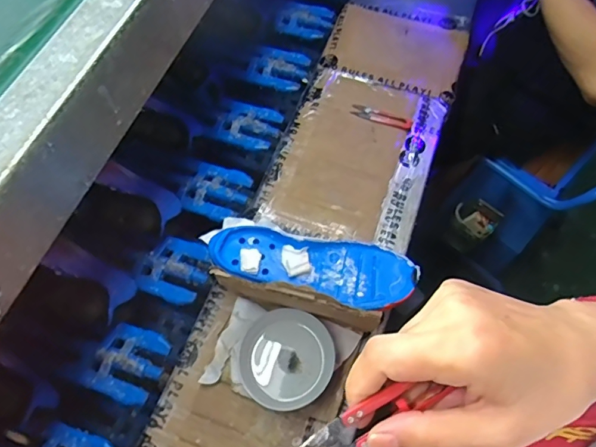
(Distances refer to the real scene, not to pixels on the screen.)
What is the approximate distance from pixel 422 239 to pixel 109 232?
88.4 centimetres

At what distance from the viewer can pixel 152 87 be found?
406 mm

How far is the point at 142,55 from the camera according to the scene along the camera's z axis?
378 mm

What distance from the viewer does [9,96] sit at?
0.309 m

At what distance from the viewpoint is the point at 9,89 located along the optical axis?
0.311 m

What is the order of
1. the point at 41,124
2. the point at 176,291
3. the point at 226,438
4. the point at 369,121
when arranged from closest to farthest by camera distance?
the point at 41,124, the point at 226,438, the point at 176,291, the point at 369,121

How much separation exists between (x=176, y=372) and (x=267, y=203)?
0.262 meters

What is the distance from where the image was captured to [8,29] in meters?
0.335

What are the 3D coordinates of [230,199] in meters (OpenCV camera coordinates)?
(-0.106, -0.038, 0.739)

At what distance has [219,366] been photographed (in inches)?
22.88

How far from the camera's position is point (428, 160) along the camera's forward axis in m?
0.730

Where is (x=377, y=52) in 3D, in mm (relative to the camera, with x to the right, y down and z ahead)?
(147, -316, 839)

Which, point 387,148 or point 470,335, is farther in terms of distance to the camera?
point 387,148

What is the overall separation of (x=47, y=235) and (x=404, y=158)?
1.758ft

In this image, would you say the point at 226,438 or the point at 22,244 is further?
the point at 226,438

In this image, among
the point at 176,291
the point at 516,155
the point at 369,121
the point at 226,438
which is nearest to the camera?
the point at 226,438

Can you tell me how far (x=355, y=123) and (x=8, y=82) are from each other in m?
0.531

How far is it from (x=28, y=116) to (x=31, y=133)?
0.013 meters

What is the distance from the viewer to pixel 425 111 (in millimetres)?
770

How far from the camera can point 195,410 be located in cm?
57.6

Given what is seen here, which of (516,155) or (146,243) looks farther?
(516,155)

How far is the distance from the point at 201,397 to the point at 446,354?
0.450 m

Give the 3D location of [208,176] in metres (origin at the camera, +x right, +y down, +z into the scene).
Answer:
(-0.145, -0.078, 0.763)
